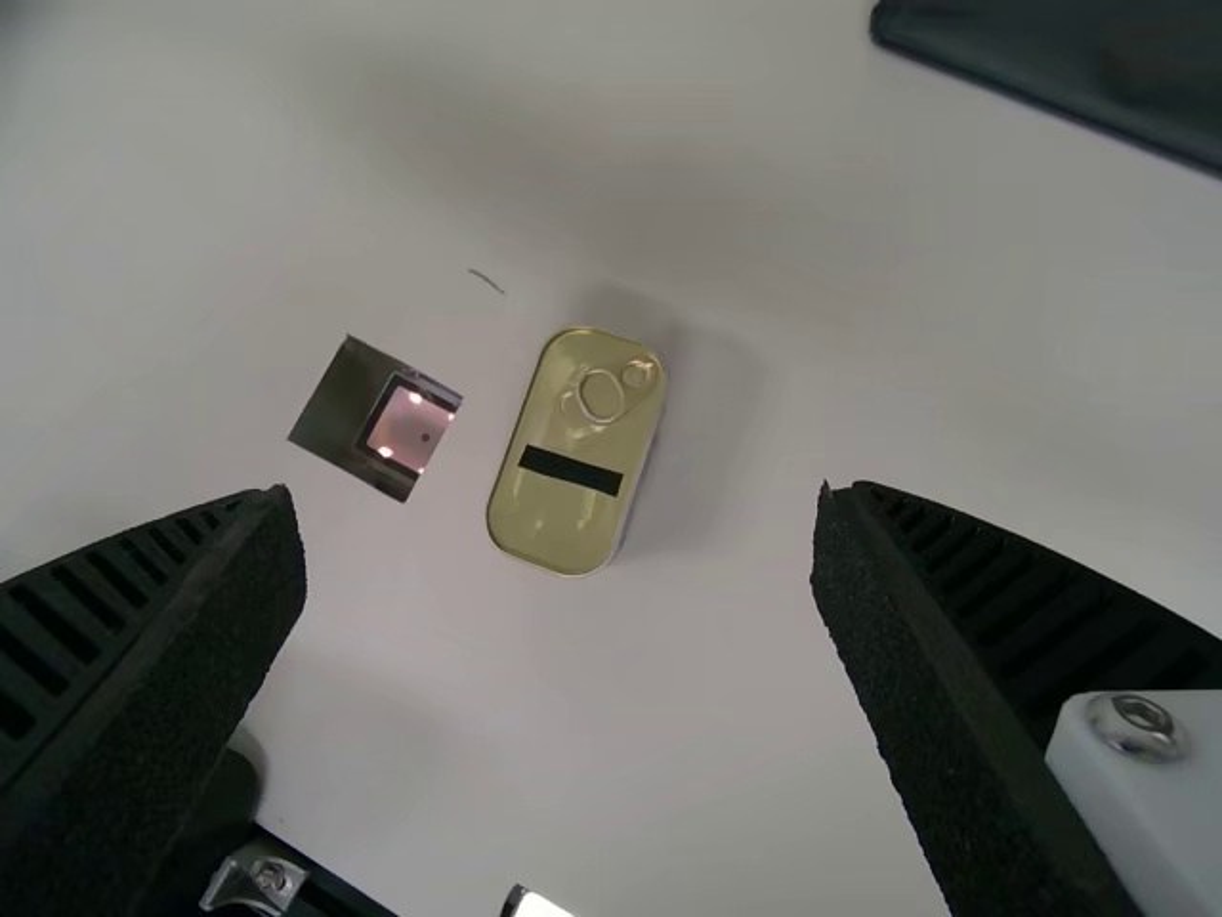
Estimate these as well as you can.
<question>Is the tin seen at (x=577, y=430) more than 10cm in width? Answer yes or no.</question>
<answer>No.</answer>
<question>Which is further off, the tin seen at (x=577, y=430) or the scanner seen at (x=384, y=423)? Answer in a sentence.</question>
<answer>The scanner is deeper.</answer>
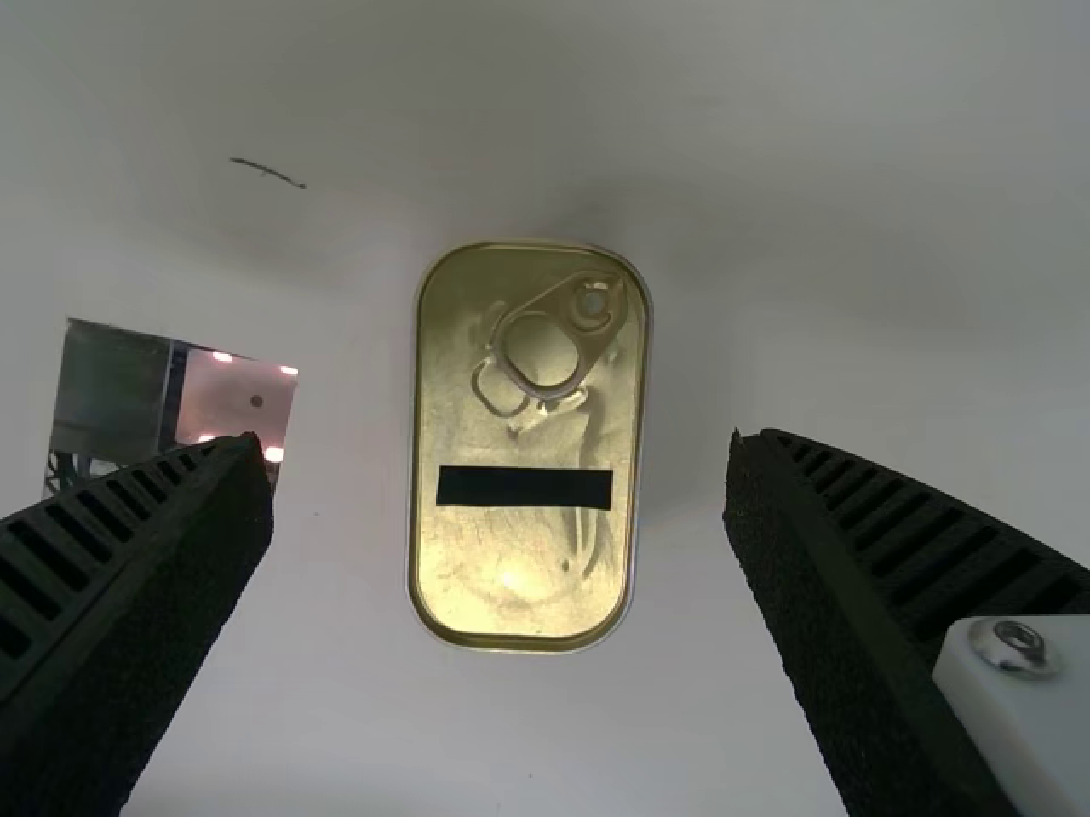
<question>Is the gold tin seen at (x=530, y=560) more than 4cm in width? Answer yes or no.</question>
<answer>Yes.</answer>
